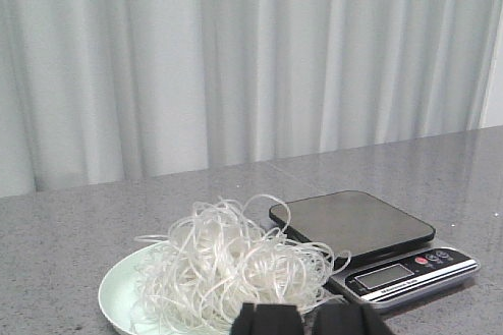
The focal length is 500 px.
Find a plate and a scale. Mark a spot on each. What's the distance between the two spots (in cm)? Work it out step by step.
Plate: at (118, 295), depth ~ 43.0 cm
Scale: at (398, 265), depth ~ 47.0 cm
Difference in the image plane ~ 24.8 cm
Depth difference = 47.0 - 43.0 = 4.0 cm
Straight-line distance = sqrt(difference in the image plane**2 + depth difference**2) = sqrt(24.8**2 + 4.0**2) = 25.1 cm
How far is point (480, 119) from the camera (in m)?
1.16
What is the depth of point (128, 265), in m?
0.46
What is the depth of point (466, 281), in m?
0.49
